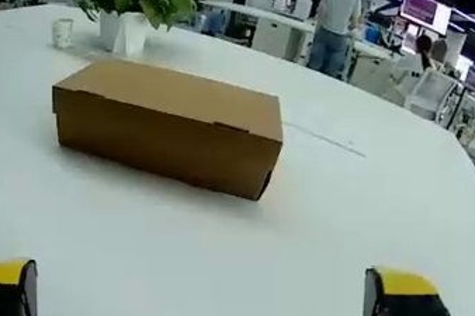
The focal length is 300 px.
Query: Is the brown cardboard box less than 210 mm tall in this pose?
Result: Yes
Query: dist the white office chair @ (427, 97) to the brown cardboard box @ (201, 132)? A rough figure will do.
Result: The distance from the white office chair @ (427, 97) to the brown cardboard box @ (201, 132) is 2748 mm.
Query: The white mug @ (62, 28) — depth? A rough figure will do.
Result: In camera coordinates, the white mug @ (62, 28) has a depth of 780 mm.
